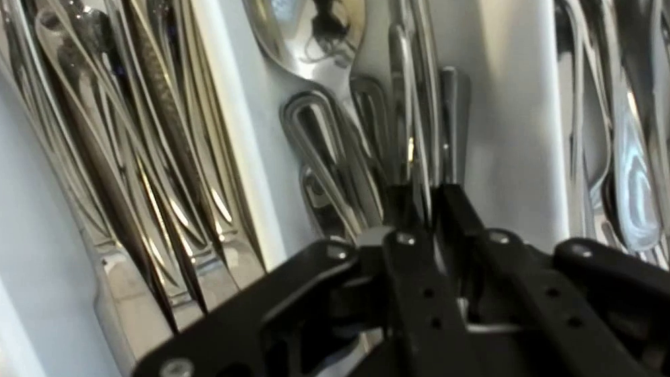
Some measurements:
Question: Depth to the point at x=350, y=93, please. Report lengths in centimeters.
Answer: 17.2 centimeters

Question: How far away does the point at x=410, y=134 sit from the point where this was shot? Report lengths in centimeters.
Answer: 17.1 centimeters

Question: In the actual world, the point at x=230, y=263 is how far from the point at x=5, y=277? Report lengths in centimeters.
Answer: 6.9 centimeters

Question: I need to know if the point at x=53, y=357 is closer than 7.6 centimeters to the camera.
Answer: No

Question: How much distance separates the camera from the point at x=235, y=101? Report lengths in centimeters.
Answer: 14.9 centimeters

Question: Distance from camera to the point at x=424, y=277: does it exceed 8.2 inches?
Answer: No

